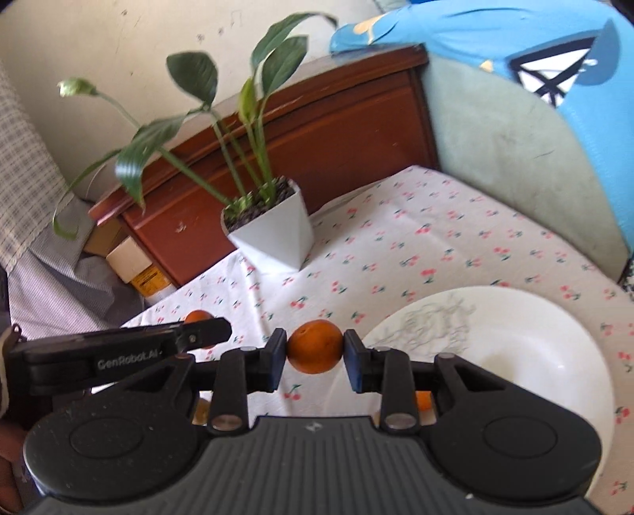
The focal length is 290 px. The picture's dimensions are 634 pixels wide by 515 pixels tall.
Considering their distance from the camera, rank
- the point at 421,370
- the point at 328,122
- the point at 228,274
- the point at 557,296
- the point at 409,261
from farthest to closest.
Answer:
the point at 228,274, the point at 328,122, the point at 409,261, the point at 557,296, the point at 421,370

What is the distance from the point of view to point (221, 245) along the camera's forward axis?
0.402m

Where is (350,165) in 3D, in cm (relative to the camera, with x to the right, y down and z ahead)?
(5.2, -13.8, 38.7)

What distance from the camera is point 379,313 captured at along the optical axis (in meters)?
0.252

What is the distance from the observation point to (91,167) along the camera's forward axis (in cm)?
23.6

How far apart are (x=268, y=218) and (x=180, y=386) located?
0.785ft

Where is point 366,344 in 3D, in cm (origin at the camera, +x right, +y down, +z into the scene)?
(4.1, 5.9, 21.6)

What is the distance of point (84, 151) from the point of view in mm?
573

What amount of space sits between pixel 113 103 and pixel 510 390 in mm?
845

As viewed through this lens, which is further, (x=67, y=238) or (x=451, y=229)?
(x=67, y=238)

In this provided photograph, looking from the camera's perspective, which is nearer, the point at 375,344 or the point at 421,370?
the point at 421,370

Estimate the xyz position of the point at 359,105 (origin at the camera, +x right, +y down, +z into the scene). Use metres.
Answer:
(0.061, -0.207, 0.339)

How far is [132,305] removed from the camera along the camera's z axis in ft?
1.787

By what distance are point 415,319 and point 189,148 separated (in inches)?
11.53

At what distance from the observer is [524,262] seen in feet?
0.709

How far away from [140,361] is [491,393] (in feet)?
0.449

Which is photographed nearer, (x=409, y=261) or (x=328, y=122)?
(x=409, y=261)

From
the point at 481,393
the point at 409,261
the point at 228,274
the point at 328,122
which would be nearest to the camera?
the point at 481,393

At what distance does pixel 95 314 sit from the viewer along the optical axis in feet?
1.512

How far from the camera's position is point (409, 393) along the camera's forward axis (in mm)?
68

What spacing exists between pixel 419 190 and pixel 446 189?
1.44 inches

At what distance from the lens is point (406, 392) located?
6.9 cm

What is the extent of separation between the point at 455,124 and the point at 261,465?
42.5 centimetres
